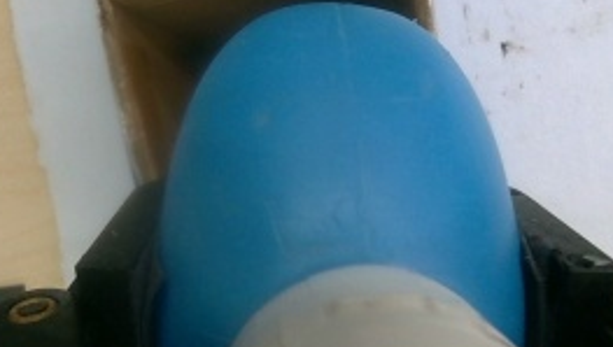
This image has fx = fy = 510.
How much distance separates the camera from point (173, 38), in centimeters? 20.8 centimeters.
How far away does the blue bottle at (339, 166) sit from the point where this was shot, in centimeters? 7.5 centimeters.
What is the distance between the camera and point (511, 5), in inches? 12.2 inches.
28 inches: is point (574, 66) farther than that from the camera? Nope.
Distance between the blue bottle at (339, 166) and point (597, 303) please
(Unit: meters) 0.044 meters.
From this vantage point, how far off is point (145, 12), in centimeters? 17.1 centimeters.
